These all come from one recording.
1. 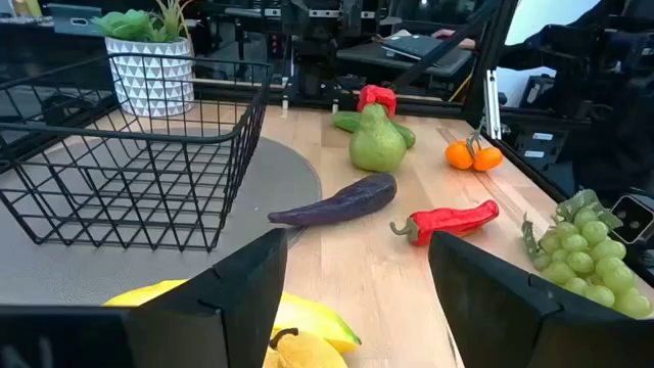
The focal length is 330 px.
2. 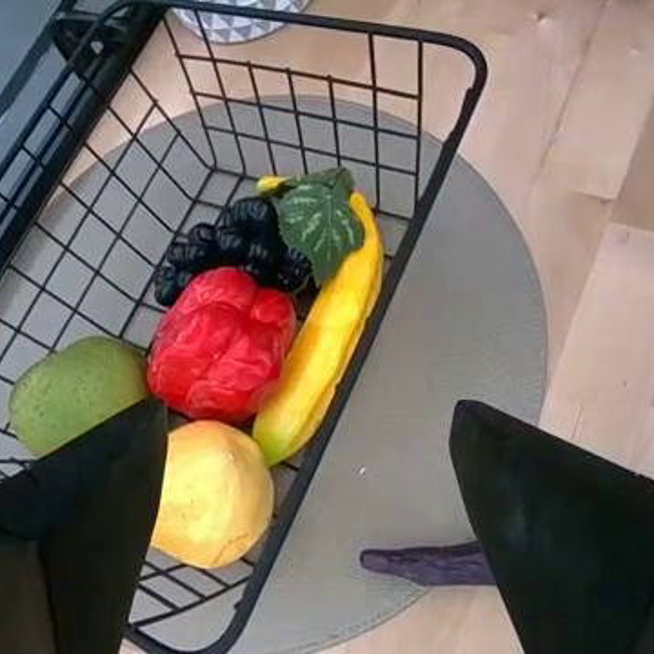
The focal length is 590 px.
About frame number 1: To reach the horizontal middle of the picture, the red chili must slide left.
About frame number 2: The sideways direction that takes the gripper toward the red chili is left.
